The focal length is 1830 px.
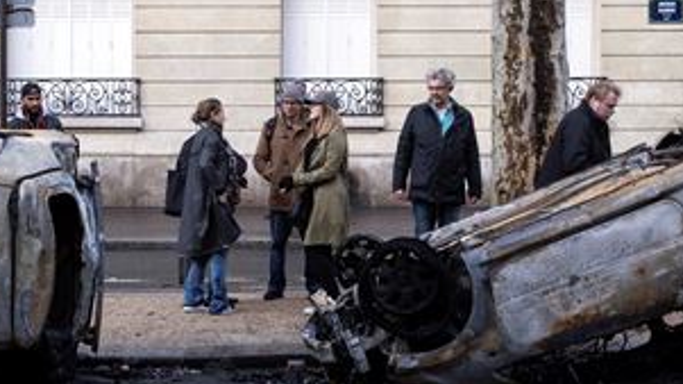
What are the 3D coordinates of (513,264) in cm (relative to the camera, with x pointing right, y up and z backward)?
(85, -36, -912)

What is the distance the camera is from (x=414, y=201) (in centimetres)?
1298

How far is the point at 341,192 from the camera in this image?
12.6 m

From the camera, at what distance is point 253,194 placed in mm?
24386

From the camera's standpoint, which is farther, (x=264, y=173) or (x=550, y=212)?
(x=264, y=173)

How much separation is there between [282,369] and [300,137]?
9.36 ft

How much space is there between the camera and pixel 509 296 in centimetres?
913

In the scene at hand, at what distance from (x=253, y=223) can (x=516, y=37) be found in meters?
9.09

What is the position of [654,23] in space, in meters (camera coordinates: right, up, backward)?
(4.20, 2.25, -24.94)

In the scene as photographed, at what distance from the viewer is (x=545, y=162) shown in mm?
12040

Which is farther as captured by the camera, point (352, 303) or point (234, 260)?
point (234, 260)

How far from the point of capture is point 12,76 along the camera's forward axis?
2430 centimetres

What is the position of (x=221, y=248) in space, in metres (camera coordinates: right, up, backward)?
(-0.84, -0.39, -12.68)

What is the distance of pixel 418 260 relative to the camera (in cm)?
914

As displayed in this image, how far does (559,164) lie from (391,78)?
12.8 m

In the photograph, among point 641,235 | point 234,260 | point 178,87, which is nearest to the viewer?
point 641,235

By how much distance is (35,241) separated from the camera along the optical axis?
30.4 feet

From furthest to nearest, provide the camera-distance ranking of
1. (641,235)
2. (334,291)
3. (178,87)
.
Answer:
(178,87) → (334,291) → (641,235)

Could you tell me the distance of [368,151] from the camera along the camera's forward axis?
24.4 m

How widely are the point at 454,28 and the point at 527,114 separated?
11045 millimetres

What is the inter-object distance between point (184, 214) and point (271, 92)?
11.8 meters

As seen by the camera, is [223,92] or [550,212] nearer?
[550,212]

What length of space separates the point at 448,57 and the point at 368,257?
15.4m
